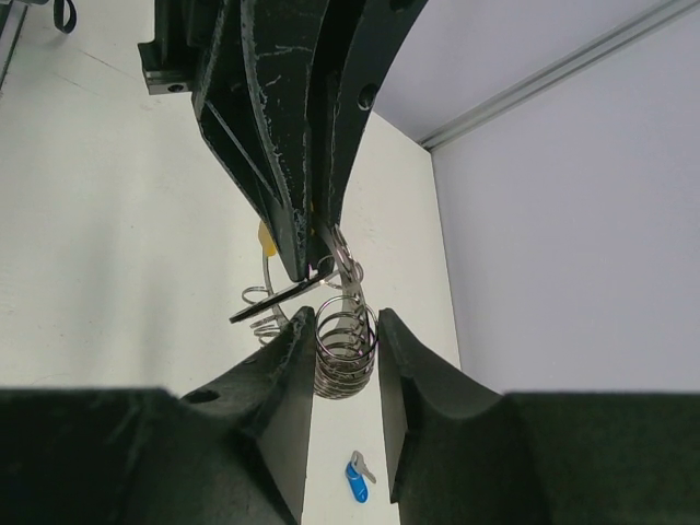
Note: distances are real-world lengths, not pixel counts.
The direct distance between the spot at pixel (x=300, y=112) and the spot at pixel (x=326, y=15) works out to 28 millimeters.
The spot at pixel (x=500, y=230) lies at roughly 798 millimeters from the camera.
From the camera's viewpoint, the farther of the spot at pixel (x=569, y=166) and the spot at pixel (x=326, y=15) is the spot at pixel (x=569, y=166).
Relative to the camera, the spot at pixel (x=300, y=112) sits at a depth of 134 millimeters.
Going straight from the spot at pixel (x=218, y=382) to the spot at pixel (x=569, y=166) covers 795 millimeters.
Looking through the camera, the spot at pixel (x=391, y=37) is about 126 millimeters away.
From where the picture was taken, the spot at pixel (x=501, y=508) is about 38 millimeters away.
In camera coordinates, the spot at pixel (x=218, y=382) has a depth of 82 millimeters.
